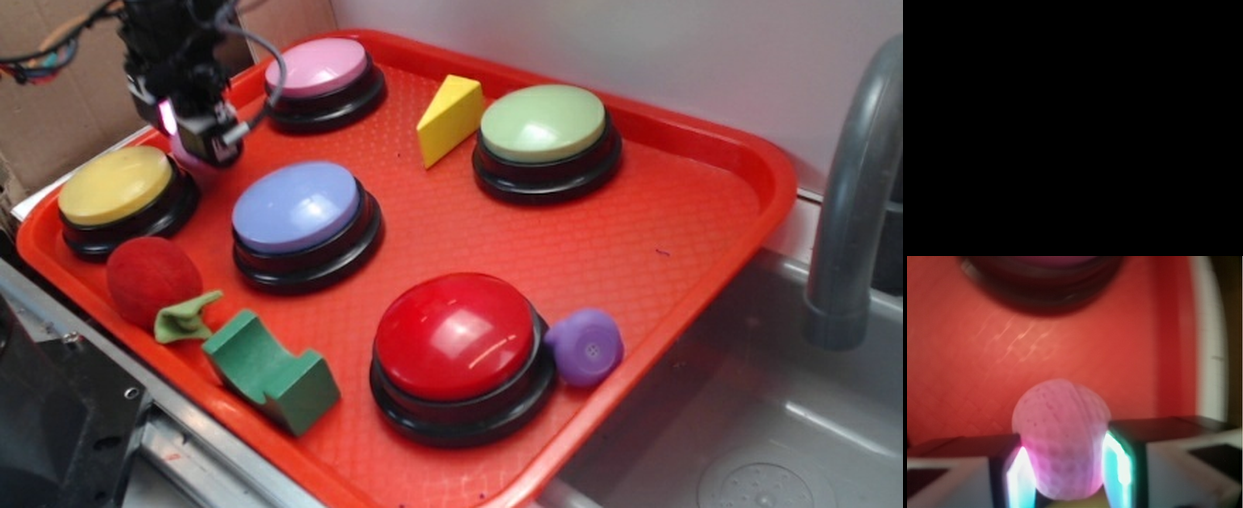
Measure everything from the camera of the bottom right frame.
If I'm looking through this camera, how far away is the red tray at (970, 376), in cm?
8.6
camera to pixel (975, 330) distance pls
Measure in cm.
8.6
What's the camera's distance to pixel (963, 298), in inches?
3.3
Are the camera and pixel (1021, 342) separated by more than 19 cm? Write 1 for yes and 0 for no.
0
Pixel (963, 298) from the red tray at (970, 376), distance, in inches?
1.6
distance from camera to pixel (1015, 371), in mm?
90
